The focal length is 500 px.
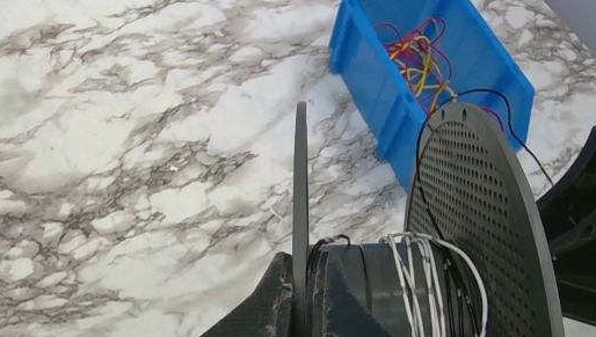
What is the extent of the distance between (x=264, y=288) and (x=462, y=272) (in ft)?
0.29

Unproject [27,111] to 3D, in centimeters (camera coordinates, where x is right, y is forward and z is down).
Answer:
(-29.0, 56.3, -6.0)

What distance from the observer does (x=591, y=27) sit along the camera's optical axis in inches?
30.81

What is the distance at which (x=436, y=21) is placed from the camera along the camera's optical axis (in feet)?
2.10

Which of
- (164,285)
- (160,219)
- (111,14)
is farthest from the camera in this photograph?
(111,14)

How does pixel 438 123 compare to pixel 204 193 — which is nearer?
pixel 438 123

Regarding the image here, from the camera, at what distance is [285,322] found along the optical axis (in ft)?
0.30

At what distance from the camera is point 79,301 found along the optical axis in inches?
18.47

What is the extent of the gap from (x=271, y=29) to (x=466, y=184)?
0.54 meters

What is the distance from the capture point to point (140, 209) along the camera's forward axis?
1.719 feet

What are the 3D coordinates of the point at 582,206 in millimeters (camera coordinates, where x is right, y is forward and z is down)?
(189, 318, 25)

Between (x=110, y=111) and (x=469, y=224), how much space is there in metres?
0.49

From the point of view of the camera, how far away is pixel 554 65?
0.72m

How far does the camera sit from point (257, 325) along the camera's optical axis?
0.09m

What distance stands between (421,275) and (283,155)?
0.41 m

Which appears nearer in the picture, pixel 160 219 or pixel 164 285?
pixel 164 285

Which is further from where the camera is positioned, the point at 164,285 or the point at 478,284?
the point at 164,285

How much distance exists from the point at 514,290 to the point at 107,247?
43.8 centimetres

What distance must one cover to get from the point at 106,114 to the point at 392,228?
34.2 cm

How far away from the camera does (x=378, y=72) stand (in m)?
0.55

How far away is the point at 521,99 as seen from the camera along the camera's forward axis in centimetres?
54.2

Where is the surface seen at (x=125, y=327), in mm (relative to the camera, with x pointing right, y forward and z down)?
(-157, 462, 146)

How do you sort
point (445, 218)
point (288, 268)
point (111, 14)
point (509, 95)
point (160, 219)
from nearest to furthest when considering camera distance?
point (288, 268) → point (445, 218) → point (160, 219) → point (509, 95) → point (111, 14)
